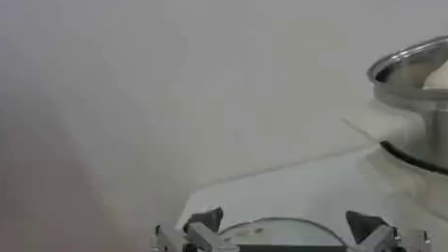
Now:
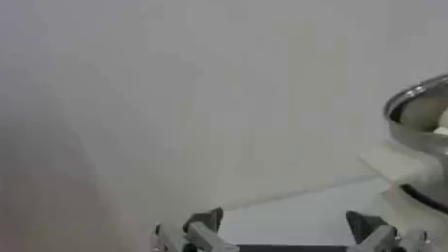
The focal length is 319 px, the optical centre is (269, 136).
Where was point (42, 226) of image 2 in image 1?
[24, 205]
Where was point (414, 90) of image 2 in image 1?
[399, 55]
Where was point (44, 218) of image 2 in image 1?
[26, 197]
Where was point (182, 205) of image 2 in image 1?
[168, 180]
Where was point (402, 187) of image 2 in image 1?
[385, 147]
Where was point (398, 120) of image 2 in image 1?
[383, 80]
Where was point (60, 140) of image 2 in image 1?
[38, 116]
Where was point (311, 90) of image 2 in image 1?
[297, 61]
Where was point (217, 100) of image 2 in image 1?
[200, 73]
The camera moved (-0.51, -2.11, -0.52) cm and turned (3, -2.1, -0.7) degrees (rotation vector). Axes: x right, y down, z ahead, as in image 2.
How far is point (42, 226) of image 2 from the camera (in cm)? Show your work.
Same point in image 1: (24, 205)
Lens distortion: small
With the camera's turn undone = (24, 205) rotated by (-3, 2.1, 0.7) degrees = (38, 218)
Parallax in y = 218 − 226 = -8 px, too small to triangulate
Depth by eye ≈ 76.7 cm
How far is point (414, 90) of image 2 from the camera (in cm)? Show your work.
Same point in image 1: (399, 55)
Lens distortion: small
With the camera's turn undone = (399, 55) rotated by (-3, 2.1, 0.7) degrees = (412, 73)
Parallax in y = 73 − 90 = -17 px
Pixels from centre = 73 − 136 = -63 px
Depth = (focal length × move down − pixels from centre × move ahead) ÷ parallax = (319 × (-2.11) − (-63) × (-0.52)) ÷ (-17) = (-673.09 − 32.76) ÷ (-17) = -705.85 ÷ (-17) = 41.5 cm
